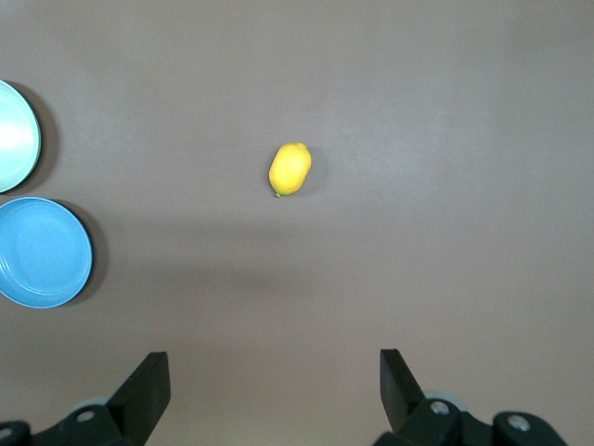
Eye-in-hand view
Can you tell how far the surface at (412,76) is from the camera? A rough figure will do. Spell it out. Fifty-eight centimetres.
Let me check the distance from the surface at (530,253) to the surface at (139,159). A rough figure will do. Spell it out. Sixty-nine centimetres.
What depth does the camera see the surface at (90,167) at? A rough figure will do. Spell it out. Sixty-two centimetres.
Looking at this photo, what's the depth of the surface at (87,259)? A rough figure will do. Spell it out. Sixty-two centimetres.
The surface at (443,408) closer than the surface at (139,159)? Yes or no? Yes.
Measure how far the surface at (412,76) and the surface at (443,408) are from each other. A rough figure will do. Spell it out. Fifty-eight centimetres.
